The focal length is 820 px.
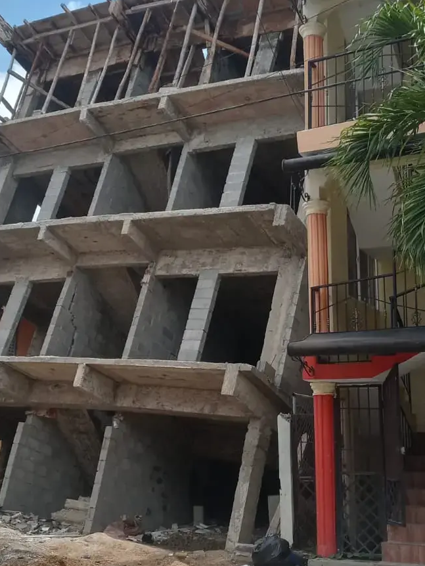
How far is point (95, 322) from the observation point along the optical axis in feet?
69.8

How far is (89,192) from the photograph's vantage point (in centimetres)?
2543

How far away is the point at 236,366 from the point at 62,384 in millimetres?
5403

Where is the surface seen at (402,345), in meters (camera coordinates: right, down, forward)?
(2.64, 0.87, 11.70)

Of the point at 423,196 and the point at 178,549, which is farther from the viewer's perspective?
the point at 178,549

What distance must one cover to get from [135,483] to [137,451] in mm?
715

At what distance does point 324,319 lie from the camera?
13.4m

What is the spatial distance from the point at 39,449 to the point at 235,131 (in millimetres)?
9048

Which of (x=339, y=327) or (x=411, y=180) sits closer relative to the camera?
(x=411, y=180)

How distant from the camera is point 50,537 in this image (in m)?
14.4

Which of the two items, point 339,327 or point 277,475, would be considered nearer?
point 339,327

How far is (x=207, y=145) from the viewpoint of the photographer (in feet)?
66.6

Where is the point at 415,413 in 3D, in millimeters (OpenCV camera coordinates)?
(3619, 2349, 15019)

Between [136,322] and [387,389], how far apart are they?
7.37 meters

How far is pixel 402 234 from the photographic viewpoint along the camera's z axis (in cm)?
1012

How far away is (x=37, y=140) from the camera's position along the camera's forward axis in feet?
74.2

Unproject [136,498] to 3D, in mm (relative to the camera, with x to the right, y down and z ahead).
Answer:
(-1705, 4821, 18248)

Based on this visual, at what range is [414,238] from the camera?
9.94 meters

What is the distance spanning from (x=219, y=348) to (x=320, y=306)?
391 inches

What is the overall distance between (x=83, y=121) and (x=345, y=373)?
11220 millimetres

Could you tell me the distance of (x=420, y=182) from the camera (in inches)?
404

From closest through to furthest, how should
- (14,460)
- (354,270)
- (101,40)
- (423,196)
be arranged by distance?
(423,196) < (354,270) < (14,460) < (101,40)

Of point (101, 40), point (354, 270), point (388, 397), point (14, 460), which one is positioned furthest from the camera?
point (101, 40)
